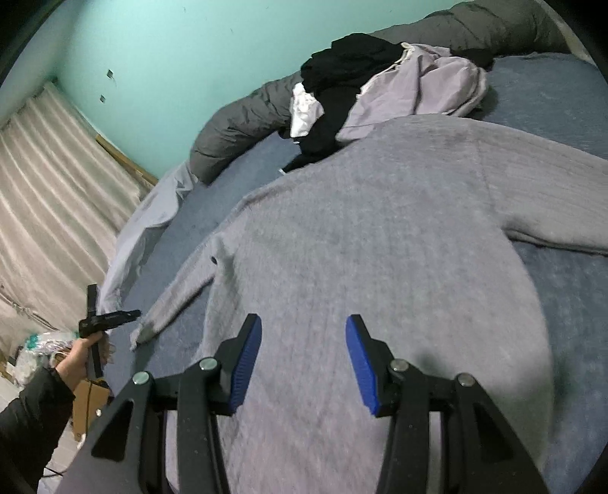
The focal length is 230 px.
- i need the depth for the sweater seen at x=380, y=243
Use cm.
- The sweater seen at x=380, y=243 sits about 24.7 cm away.
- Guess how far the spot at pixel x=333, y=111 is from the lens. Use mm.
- 440 mm or so.
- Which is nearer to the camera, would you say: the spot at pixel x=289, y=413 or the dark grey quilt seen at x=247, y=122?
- Should be the spot at pixel x=289, y=413.
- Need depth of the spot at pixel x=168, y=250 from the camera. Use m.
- 0.788 m, roughly.
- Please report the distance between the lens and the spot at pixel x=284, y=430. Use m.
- Roughly 0.186 m from the viewpoint.
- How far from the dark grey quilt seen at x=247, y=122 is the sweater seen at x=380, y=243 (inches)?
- Somewhere around 32.5 in.
